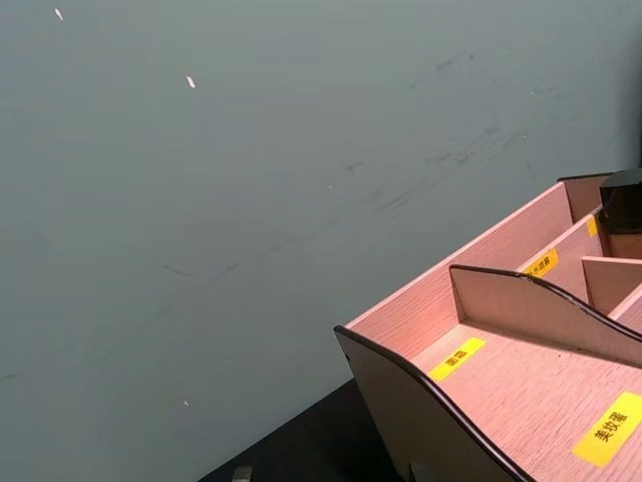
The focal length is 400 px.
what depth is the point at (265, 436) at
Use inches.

17.0

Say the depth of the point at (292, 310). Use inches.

16.8

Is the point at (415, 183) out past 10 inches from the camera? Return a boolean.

True

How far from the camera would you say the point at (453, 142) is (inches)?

18.6

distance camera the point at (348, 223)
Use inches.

17.3

